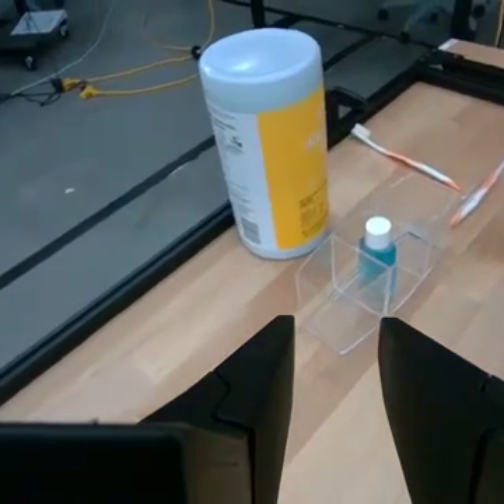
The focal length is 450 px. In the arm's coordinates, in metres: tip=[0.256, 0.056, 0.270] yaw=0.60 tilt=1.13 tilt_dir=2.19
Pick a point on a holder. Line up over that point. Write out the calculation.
Holder: pixel (368, 280)
Going straight down, the gripper lands: below the image
Gap right in the image: about 0.051 m
Gap up in the image: about 0.222 m
Image right, in the arm's axes = (cos(yaw), sin(yaw)) = (cos(0.60), sin(0.60)) = (0.825, 0.565)
Image up, in the arm's axes = (-sin(yaw), cos(yaw)) = (-0.565, 0.825)
Move = gap right * image right + gap up * image up = 0.051 * (0.825, 0.565) + 0.222 * (-0.565, 0.825) = (-0.083, 0.212) m
New position = tip + move = (0.256, 0.056) + (-0.083, 0.212) = (0.173, 0.268) m
Length of the move = sqrt((-0.083)^2 + 0.212^2) = 0.228 m
Lined up before the move (within 0.02 m)? 0.228 >= 0.02, so no
